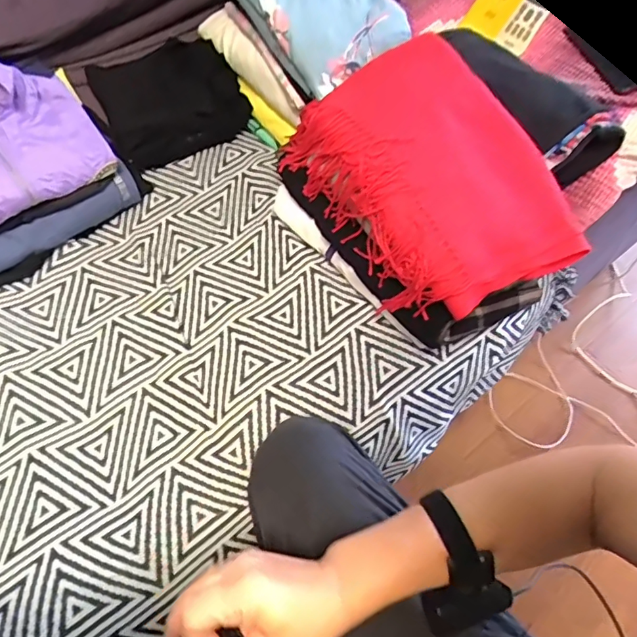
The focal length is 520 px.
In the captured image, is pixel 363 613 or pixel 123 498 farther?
pixel 123 498

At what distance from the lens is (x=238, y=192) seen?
0.824 metres

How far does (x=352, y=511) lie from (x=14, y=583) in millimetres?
359

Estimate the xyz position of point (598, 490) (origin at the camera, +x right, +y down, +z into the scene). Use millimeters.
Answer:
(211, 129, 389)

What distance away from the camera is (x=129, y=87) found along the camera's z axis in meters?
0.810

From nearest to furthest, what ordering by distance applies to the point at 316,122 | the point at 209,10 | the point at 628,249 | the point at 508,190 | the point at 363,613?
1. the point at 363,613
2. the point at 508,190
3. the point at 316,122
4. the point at 209,10
5. the point at 628,249

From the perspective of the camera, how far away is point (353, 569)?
1.350 feet

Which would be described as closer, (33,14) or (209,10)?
(33,14)

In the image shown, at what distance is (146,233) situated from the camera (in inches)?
31.19

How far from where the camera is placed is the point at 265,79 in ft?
2.559

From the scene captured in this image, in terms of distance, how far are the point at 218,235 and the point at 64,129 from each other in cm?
25.3

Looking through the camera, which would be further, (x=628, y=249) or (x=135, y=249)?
(x=628, y=249)

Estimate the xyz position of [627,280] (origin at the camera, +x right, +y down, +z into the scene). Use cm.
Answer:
(65.2, -8.0, 108.9)

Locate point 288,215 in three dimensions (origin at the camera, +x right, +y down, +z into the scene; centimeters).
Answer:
(-4.4, -15.0, 75.4)

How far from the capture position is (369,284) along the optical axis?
665 millimetres

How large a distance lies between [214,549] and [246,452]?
0.112 m

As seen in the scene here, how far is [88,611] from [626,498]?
0.511m

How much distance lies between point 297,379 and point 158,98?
0.483m

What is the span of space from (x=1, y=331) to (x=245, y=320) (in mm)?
326

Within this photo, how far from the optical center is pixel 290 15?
680 millimetres

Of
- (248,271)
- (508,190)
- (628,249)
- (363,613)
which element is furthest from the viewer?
(628,249)

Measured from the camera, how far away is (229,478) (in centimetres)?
60.0

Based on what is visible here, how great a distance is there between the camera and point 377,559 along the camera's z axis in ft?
1.349
